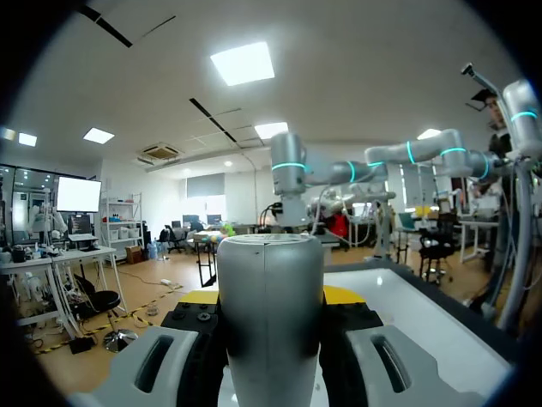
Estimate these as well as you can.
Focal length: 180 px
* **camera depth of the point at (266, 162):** 4.95m
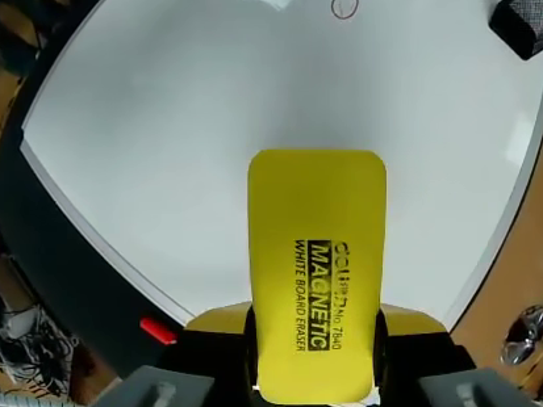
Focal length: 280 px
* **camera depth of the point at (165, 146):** 0.25m
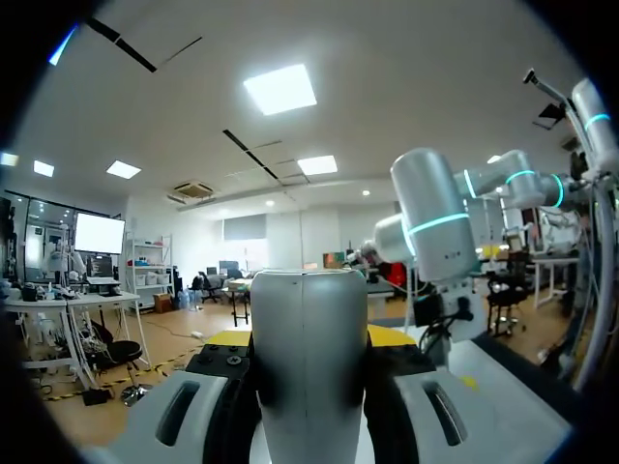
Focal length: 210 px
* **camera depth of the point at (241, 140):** 2.38m
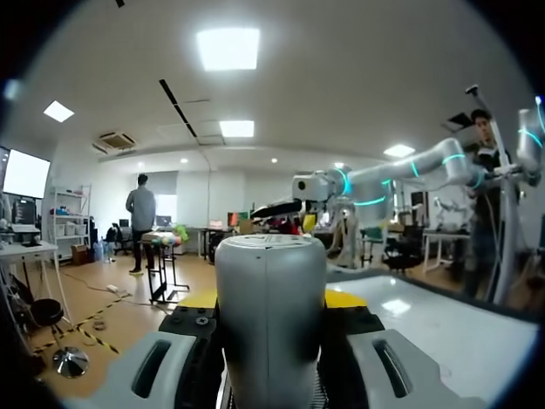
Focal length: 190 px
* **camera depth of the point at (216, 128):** 3.09m
